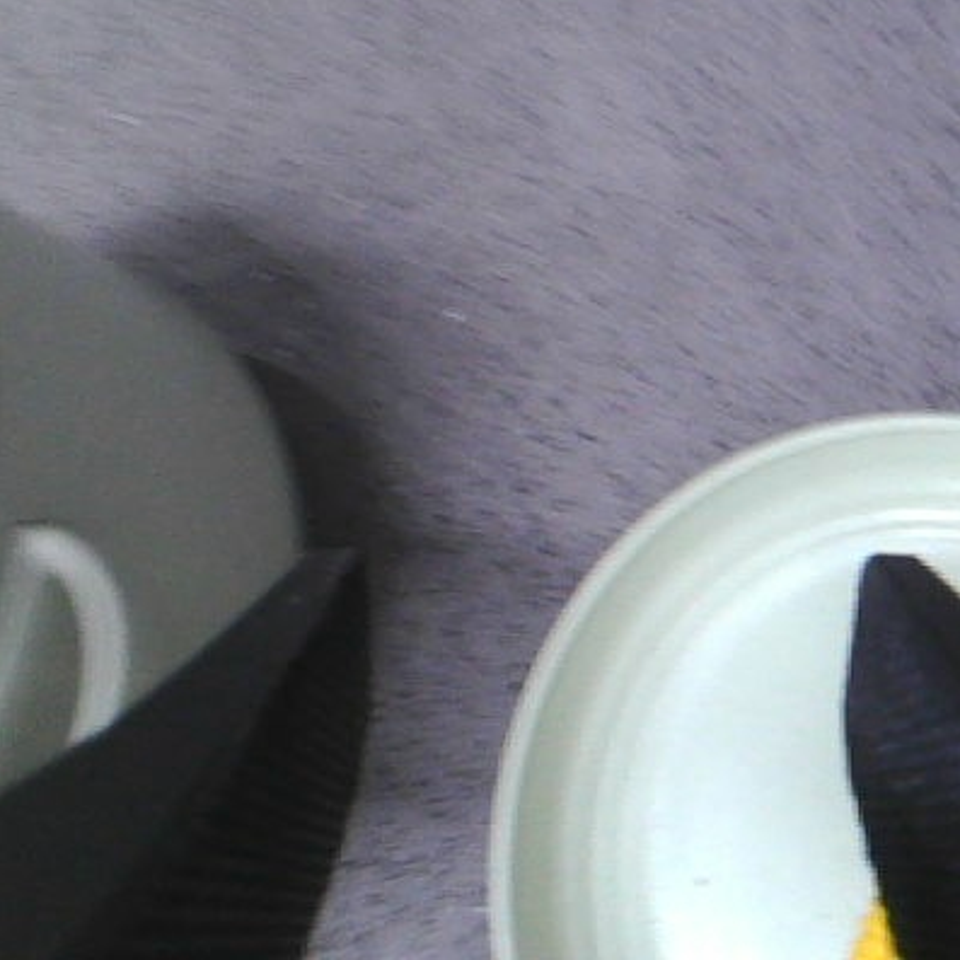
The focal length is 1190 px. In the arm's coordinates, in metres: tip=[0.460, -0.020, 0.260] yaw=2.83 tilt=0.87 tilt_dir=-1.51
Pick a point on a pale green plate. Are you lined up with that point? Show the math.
Pale green plate: at (673, 808)
Spot straight below the gripper: (910, 785)
Offset right in the image ≈ -0.056 m
Offset up in the image ≈ -0.005 m
Image right, in the arm's axes = (cos(yaw), sin(yaw)) = (cos(2.83), sin(2.83)) = (-0.952, 0.307)
Image up, in the arm's axes = (-sin(yaw), cos(yaw)) = (-0.307, -0.952)
Move = offset right * image right + offset up * image up = -0.056 * (-0.952, 0.307) + (-0.005) * (-0.307, -0.952) = (0.055, -0.012) m
Target = tip + move = (0.460, -0.020) + (0.055, -0.012) = (0.515, -0.032) m
Distance to move = sqrt(0.055^2 + (-0.012)^2) = 0.056 m
Lined up (within 0.02 m)? 0.056 >= 0.02, so no
